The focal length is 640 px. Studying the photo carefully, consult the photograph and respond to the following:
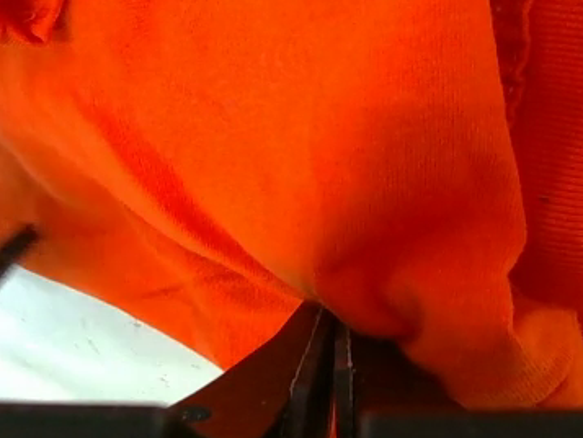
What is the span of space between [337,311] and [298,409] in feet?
0.107

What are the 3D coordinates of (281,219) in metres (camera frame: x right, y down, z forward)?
(-0.002, 0.000, 0.116)

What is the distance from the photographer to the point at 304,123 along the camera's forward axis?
110 mm

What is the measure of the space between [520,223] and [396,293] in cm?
2.2

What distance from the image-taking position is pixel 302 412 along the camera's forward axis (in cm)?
7.7

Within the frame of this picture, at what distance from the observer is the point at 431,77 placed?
0.300ft

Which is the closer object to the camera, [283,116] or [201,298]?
[283,116]

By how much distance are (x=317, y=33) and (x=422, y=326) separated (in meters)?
0.050

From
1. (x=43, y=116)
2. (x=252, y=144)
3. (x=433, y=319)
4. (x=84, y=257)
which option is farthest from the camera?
(x=84, y=257)

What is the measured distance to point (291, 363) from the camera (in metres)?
0.094

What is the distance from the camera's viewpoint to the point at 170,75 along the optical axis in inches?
5.21

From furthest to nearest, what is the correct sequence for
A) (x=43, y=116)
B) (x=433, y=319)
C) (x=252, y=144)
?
(x=43, y=116), (x=252, y=144), (x=433, y=319)

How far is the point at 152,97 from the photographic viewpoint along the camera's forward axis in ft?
0.453

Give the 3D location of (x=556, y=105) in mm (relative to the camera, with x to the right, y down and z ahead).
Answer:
(42, -18, 98)

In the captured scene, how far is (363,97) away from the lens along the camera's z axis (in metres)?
0.099

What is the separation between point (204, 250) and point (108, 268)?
2.33 inches

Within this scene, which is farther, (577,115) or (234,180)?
(234,180)

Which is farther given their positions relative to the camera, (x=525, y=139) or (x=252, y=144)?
(x=252, y=144)

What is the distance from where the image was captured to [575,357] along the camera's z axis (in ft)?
0.333

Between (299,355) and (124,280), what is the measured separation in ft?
0.354

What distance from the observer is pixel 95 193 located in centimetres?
18.1

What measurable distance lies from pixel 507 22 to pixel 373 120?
0.084ft

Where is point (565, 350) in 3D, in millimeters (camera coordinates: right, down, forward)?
(45, 21, 100)
